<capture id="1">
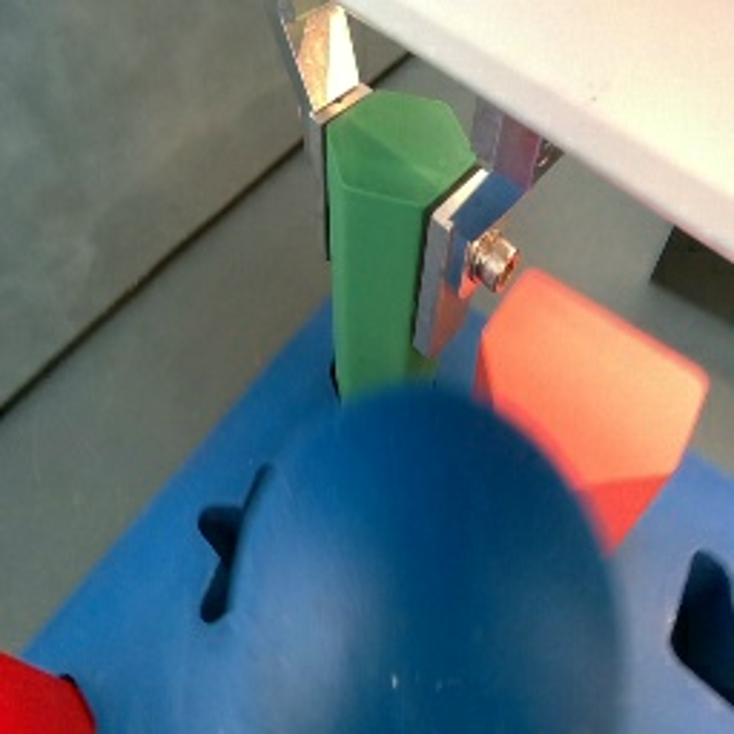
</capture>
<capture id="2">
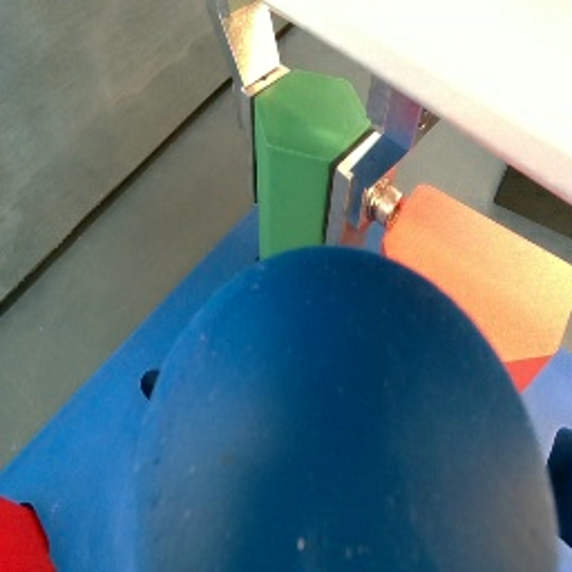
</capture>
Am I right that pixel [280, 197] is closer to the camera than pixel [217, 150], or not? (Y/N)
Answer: Y
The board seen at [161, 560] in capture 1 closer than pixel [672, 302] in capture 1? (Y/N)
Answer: Y
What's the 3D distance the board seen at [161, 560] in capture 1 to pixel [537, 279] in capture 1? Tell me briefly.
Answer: I get 14.2 centimeters.
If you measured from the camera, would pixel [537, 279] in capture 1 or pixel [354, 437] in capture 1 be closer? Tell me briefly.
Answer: Looks like pixel [354, 437] in capture 1.
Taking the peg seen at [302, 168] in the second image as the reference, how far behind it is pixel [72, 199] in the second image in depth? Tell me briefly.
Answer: By about 14.8 centimeters.
